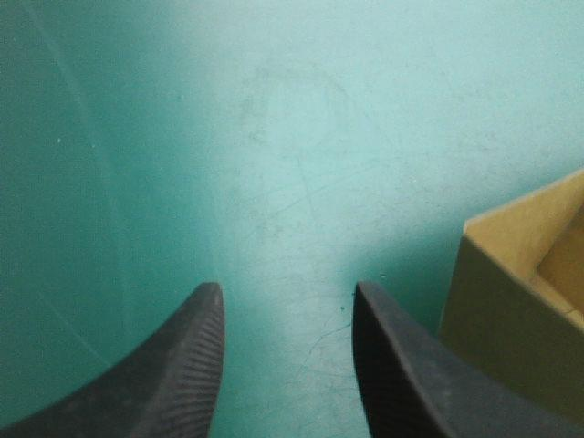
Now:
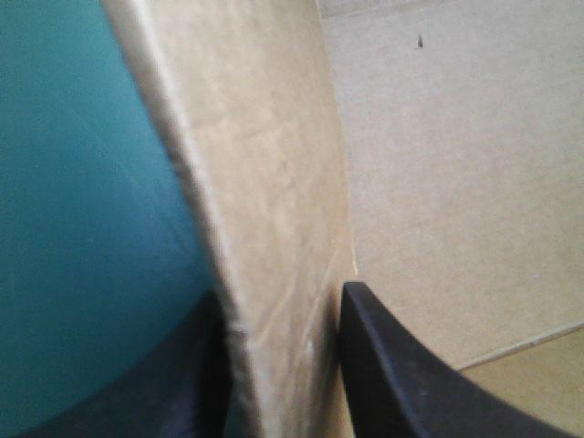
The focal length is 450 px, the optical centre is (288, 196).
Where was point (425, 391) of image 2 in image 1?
on the gripper
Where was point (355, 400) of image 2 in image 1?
on the gripper
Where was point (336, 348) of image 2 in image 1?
moved
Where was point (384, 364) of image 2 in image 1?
on the gripper
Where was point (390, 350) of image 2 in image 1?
on the gripper
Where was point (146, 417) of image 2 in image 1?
on the gripper
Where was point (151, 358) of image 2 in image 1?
on the gripper
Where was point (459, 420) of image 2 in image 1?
on the gripper
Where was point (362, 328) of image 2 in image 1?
on the gripper
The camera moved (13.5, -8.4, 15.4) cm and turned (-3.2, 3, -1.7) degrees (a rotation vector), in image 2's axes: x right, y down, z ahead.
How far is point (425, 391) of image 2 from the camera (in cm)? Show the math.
In image 1: it moves with the camera, so can't triangulate
Depth: about 7.0 cm
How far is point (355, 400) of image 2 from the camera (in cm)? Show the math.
In image 1: it moves with the camera, so can't triangulate
Depth: about 10.1 cm
